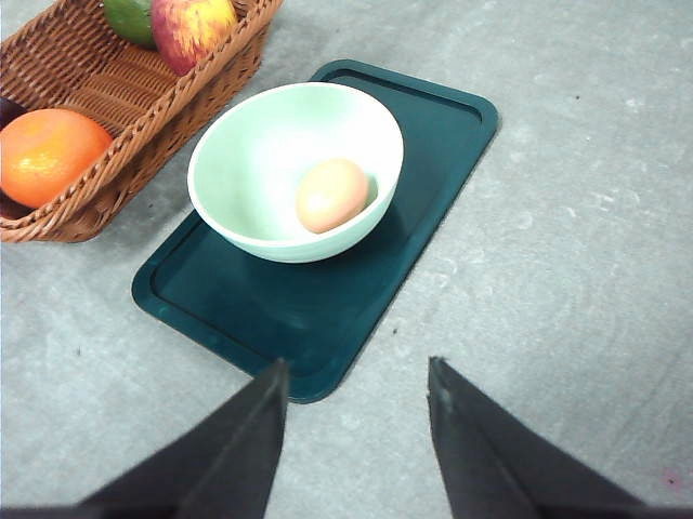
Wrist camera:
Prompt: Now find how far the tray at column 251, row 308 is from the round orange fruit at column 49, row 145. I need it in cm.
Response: around 17.4 centimetres

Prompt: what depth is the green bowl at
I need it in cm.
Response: around 34.0 centimetres

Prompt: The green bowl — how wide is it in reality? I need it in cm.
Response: around 12.9 centimetres

